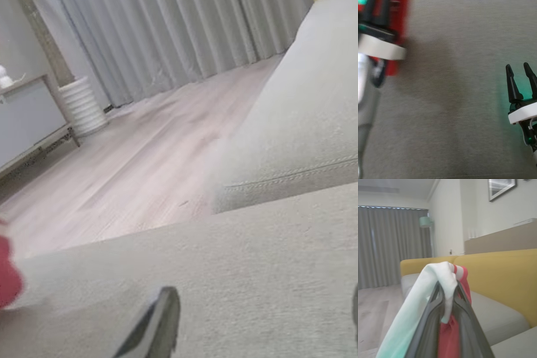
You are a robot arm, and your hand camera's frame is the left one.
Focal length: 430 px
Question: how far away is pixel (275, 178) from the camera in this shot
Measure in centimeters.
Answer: I'd estimate 51.0 cm.

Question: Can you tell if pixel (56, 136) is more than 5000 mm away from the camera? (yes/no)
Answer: No.

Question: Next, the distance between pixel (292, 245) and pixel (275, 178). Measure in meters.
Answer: Around 0.257 m, point to point.

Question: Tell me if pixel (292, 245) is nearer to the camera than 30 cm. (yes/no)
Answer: Yes.

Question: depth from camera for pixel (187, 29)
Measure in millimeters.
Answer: The camera is 3762 mm from pixel (187, 29).

